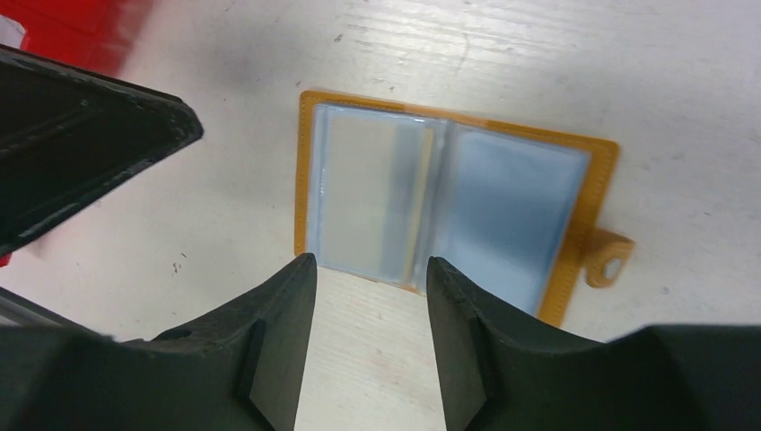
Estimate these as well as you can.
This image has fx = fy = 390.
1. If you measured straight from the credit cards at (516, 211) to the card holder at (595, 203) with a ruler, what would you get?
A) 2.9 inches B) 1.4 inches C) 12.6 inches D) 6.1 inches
B) 1.4 inches
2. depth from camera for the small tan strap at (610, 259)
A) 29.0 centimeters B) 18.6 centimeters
B) 18.6 centimeters
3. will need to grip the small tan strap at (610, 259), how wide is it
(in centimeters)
1.9 centimeters
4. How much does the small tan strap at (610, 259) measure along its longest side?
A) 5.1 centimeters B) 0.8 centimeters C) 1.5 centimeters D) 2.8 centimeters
D) 2.8 centimeters
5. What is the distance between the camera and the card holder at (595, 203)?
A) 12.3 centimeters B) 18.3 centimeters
B) 18.3 centimeters
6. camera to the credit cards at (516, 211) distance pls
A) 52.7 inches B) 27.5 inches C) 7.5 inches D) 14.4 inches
C) 7.5 inches
